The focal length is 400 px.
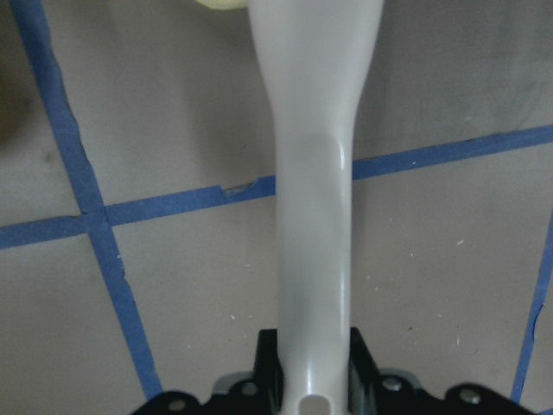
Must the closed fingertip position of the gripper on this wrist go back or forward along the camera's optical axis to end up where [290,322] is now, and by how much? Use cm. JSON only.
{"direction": "back", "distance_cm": 3.4}

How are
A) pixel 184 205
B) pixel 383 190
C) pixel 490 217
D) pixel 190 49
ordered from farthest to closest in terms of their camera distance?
1. pixel 490 217
2. pixel 383 190
3. pixel 184 205
4. pixel 190 49

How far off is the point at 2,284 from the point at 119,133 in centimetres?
8.6

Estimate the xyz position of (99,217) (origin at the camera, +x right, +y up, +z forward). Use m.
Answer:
(-0.076, -0.004, 0.172)

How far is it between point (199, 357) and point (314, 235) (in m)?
0.130

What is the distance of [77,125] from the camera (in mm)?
155

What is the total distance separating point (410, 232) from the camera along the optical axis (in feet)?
0.702

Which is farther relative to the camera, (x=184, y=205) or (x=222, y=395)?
(x=184, y=205)

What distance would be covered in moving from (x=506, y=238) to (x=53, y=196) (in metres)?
0.236

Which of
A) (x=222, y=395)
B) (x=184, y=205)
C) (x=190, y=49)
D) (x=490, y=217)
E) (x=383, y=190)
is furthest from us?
(x=490, y=217)

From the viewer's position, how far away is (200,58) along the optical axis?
156mm

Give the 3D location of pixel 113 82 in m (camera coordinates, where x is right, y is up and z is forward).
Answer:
(-0.062, 0.048, 0.152)

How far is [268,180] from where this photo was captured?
0.601ft

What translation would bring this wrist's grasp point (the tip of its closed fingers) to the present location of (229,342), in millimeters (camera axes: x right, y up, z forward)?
(-38, -14, 55)

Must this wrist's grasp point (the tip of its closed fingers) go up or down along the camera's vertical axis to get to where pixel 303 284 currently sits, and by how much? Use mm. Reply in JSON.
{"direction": "up", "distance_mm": 35}

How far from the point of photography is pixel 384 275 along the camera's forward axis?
0.222 meters

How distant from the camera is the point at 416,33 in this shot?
172 mm

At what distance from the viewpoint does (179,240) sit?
185 millimetres

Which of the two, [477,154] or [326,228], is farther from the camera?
[477,154]

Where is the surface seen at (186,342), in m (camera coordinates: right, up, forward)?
(-0.048, -0.070, 0.209)

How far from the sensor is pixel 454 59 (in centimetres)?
18.0

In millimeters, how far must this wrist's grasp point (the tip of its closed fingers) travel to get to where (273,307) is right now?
55

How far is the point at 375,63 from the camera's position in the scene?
0.173 metres

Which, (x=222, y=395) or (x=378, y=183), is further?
(x=378, y=183)

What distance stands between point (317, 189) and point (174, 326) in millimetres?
124

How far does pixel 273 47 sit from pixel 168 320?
0.475 feet

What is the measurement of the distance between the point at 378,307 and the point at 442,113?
11.1 centimetres
